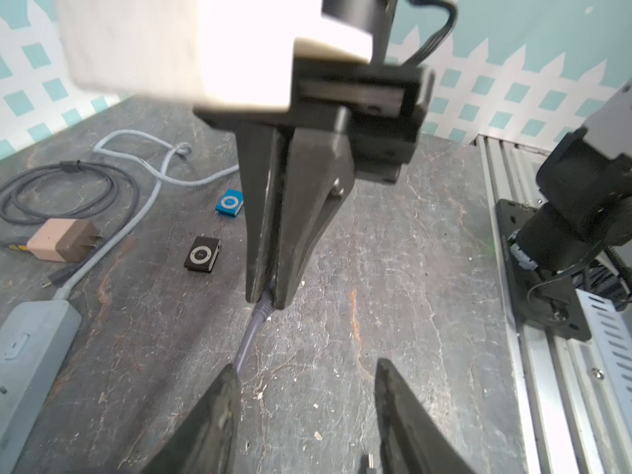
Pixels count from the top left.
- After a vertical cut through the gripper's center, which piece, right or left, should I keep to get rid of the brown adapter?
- Right
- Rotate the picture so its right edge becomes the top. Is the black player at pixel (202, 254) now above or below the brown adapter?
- Above
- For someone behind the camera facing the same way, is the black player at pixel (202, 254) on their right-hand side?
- No
